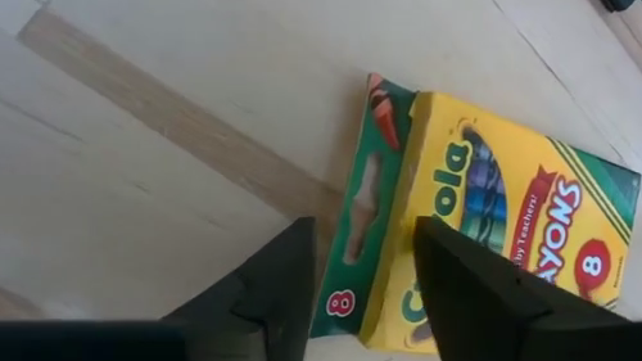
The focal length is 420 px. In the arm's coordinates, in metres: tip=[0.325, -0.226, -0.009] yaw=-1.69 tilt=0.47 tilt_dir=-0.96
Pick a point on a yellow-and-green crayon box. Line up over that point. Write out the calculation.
Yellow-and-green crayon box: pixel (502, 230)
Going straight down, the gripper lands at: (364, 233)
Error right in the picture ≈ 0.042 m
Error up in the picture ≈ -0.002 m
Picture right, in the arm's axes = (cos(yaw), sin(yaw)) = (cos(-1.69), sin(-1.69)) = (-0.119, -0.993)
Picture up, in the arm's axes = (-sin(yaw), cos(yaw)) = (0.993, -0.119)
Move = error right × picture right + error up × picture up = 0.042 × (-0.119, -0.993) + (-0.002) × (0.993, -0.119) = (-0.007, -0.041) m
Goal = tip + move = (0.325, -0.226) + (-0.007, -0.041) = (0.318, -0.267) m
Length of the move = √((-0.007)² + (-0.041)²) = 0.042 m
Lined up to begin with (within 0.02 m)? 0.042 ≥ 0.02, so no
